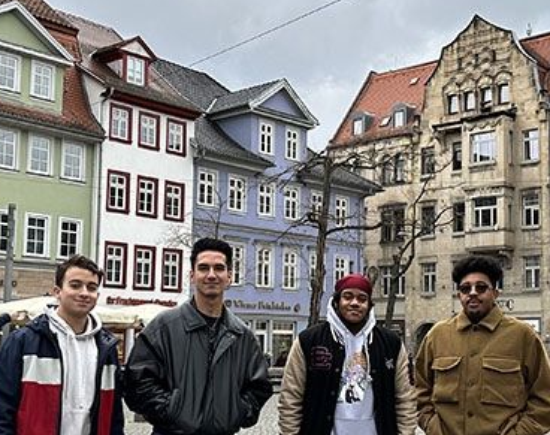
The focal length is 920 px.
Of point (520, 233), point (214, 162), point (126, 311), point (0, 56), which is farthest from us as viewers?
point (520, 233)

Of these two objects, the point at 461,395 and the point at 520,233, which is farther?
the point at 520,233

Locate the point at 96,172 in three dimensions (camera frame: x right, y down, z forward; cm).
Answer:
(-693, -172, 3599)

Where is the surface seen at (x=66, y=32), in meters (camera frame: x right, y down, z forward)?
(-8.56, -7.56, 38.52)

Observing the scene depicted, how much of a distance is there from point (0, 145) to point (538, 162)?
90.1 feet

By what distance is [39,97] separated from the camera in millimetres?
34847

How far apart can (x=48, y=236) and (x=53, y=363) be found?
102 feet

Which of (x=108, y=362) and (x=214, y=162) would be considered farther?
(x=214, y=162)

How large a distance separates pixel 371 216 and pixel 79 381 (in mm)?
50093

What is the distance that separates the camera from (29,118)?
33.5 metres

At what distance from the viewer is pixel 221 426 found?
4.24 metres

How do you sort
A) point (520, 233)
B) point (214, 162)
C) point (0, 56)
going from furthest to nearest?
1. point (520, 233)
2. point (214, 162)
3. point (0, 56)

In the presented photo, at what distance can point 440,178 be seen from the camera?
50786 mm

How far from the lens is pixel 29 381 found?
4.06 metres

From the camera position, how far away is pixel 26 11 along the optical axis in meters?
34.3

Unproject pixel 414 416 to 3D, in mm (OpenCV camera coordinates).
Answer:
(712, 1012, 4641)

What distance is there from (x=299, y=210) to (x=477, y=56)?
14.0 metres

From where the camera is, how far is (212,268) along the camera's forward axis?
4.48 m

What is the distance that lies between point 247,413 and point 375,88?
57083 millimetres

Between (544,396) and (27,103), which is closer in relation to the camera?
(544,396)

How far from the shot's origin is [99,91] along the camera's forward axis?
121 feet

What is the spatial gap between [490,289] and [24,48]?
31.9 metres

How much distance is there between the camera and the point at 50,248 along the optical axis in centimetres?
3427
